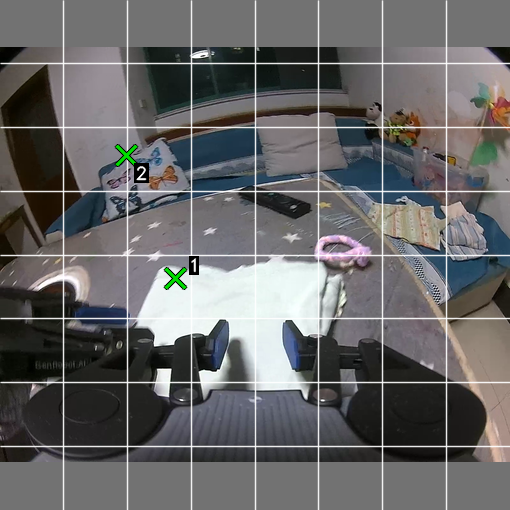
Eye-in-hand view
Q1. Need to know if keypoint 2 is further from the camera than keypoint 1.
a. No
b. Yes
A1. b.

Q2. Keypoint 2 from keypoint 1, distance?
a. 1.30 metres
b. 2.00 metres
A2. b.

